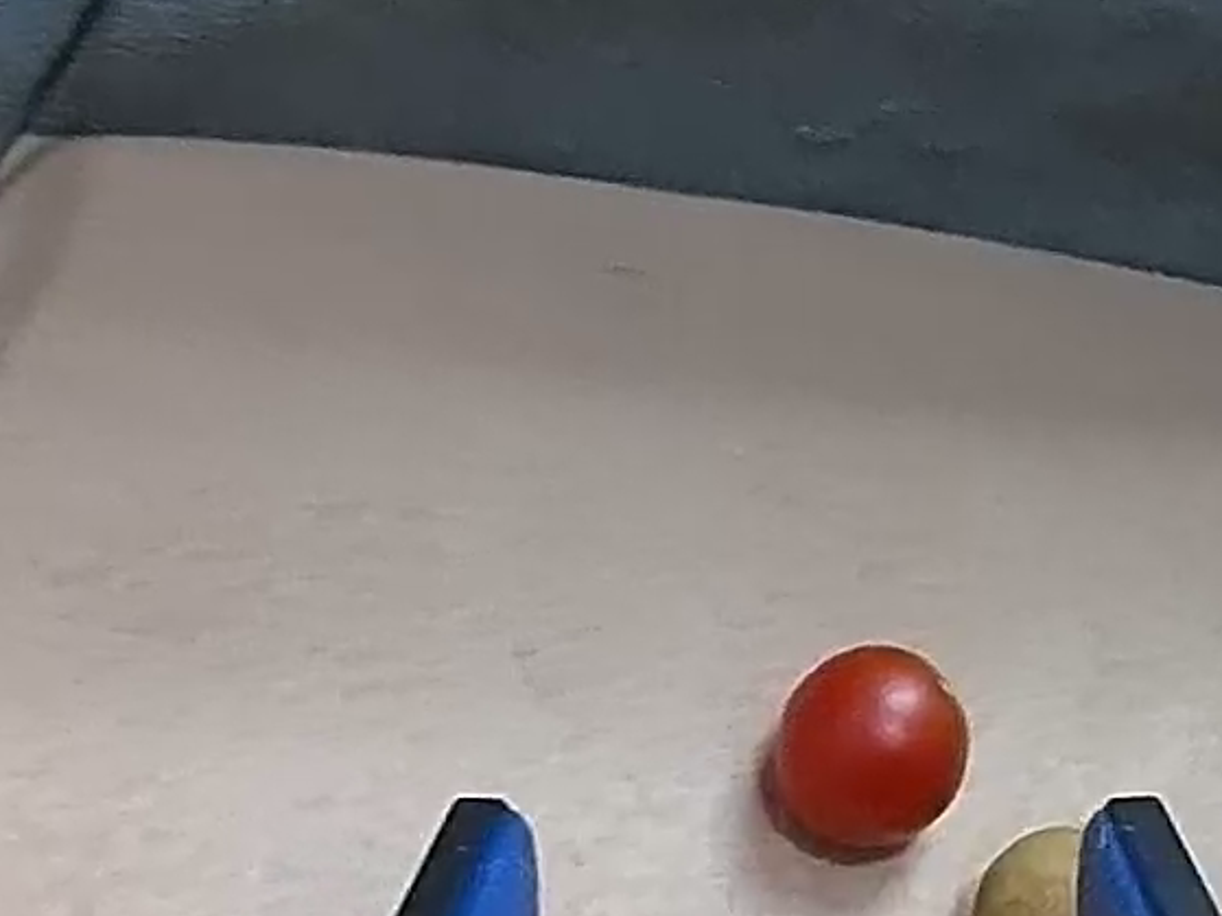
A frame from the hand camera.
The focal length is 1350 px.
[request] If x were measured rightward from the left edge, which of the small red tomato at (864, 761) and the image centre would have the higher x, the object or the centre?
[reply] The object.
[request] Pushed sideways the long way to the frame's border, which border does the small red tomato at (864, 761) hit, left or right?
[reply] Left.
